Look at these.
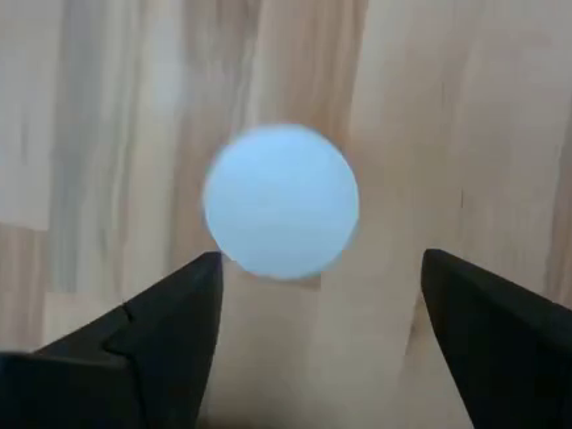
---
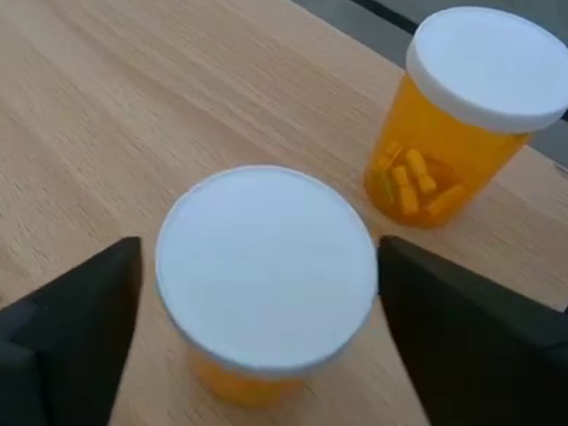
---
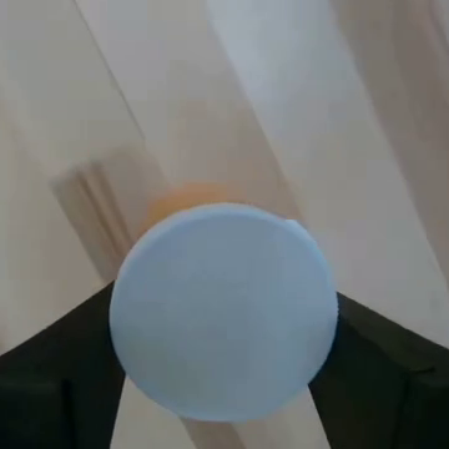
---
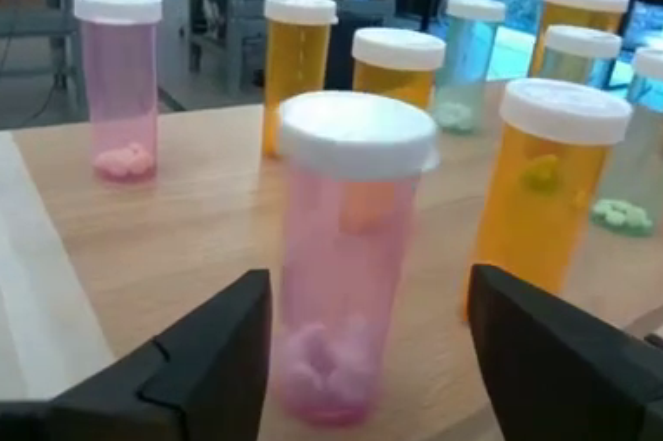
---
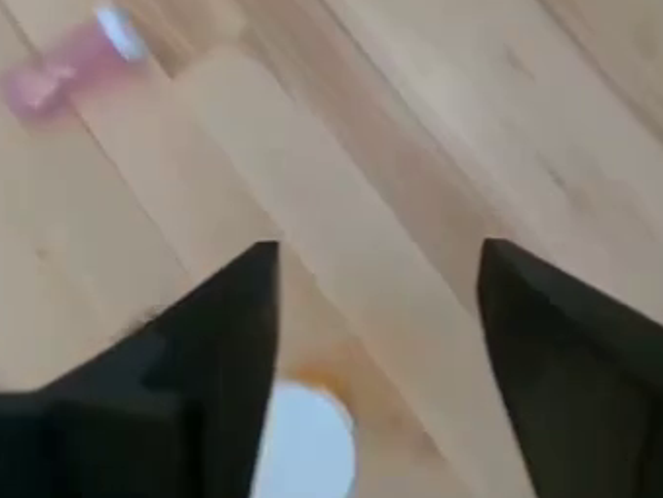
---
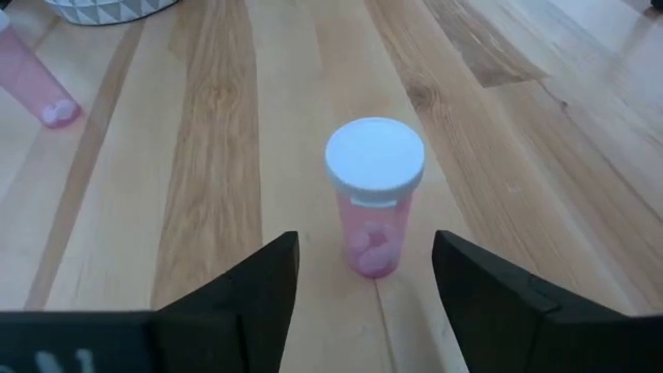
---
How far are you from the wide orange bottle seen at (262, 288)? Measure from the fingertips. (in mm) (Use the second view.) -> About 23mm
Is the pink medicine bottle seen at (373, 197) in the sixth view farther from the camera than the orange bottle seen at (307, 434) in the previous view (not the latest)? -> No
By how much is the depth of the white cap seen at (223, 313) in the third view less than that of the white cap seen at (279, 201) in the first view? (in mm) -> 47mm
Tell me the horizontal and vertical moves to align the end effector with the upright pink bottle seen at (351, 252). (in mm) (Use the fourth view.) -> Left: 4mm, up: 10mm
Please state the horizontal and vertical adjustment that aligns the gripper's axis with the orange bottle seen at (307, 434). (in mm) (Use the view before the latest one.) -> Left: 16mm, down: 101mm
